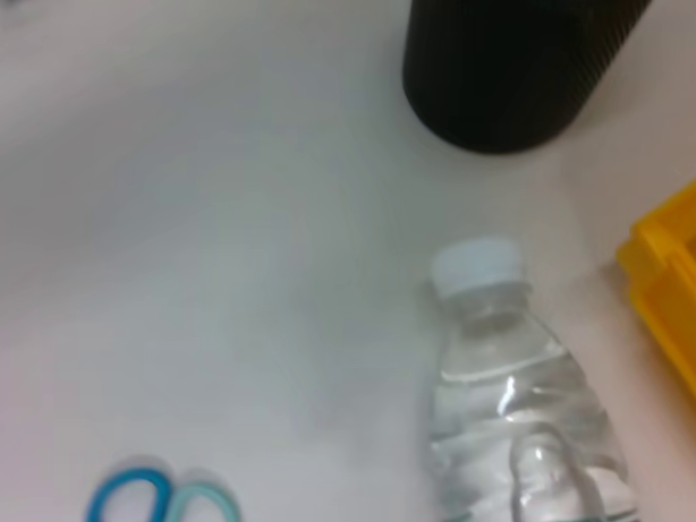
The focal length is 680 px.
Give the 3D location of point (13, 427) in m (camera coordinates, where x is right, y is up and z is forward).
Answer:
(-0.122, -0.061, 0.253)

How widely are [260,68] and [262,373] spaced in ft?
0.43

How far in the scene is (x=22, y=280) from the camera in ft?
0.89

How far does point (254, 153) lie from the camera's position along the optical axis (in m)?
0.28

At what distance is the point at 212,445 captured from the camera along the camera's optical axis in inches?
9.88

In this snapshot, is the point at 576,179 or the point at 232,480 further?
the point at 576,179

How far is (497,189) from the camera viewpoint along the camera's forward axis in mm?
279

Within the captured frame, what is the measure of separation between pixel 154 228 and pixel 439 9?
0.14m

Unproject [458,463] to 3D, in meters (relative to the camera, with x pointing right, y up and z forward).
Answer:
(0.037, -0.068, 0.231)

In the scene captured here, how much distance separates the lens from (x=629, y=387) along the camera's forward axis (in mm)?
256

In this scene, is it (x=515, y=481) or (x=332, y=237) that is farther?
(x=332, y=237)

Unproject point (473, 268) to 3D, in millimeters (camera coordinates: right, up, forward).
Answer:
(43, -3, 234)

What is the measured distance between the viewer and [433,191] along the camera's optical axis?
0.28m

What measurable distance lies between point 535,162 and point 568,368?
8.9cm

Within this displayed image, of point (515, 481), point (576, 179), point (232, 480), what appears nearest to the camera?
point (515, 481)

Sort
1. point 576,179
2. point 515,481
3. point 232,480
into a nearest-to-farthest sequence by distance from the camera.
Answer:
point 515,481 → point 232,480 → point 576,179

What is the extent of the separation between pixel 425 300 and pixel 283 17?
0.14 metres

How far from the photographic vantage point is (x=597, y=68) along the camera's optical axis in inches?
9.48

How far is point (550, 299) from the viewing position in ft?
0.87

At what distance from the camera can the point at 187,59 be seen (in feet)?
0.98

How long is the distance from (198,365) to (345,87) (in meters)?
0.13

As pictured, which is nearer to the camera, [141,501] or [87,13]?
[141,501]

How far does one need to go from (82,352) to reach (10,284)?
41 mm
